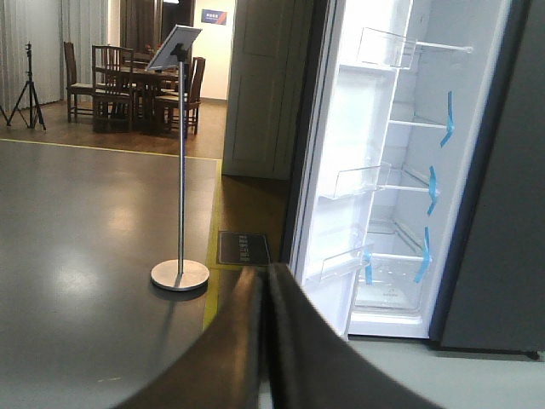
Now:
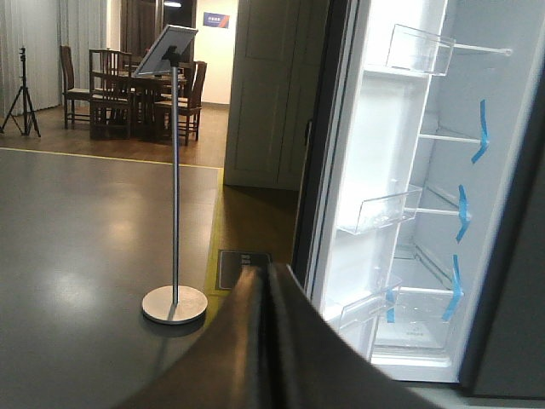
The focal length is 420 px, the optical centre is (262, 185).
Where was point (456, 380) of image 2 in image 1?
[427, 336]
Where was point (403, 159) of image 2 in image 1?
[376, 140]
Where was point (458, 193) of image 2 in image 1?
[429, 173]
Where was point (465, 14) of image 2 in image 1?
[437, 16]
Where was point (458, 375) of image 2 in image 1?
[428, 331]
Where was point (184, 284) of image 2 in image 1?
[188, 258]
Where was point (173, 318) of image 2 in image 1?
[179, 285]
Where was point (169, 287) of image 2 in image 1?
[175, 261]
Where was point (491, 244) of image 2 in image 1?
[455, 216]
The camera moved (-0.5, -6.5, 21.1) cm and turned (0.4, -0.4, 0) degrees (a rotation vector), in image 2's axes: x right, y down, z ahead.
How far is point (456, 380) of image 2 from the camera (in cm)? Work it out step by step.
Same point in image 1: (427, 336)
Lens distortion: small
With the camera's turn undone = (427, 336) rotated by (-0.4, 0.4, 0) degrees = (431, 340)
Parallax in y = 340 - 380 = -40 px
Pixels from centre = 340 - 185 = 155 px
Depth = (focal length * move down - pixels from centre * move ahead) / parallax = (420 * (-6.5) - 155 * 21.1) / (-40) = (-2730 - 3270.5) / (-40) = -6000.5 / (-40) = 150.0 cm
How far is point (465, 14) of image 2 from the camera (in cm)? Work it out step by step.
Same point in image 1: (437, 16)
Lens distortion: small
With the camera's turn undone = (437, 16) rotated by (-0.4, 0.4, 0) degrees = (440, 19)
Parallax in x = 440 - 465 = -25 px
Pixels from centre = 440 - 262 = 178 px
Depth = (focal length * move right - pixels from centre * move ahead) / parallax = (420 * (-0.5) - 178 * 21.1) / (-25) = (-210 - 3755.8) / (-25) = -3965.8 / (-25) = 158.6 cm
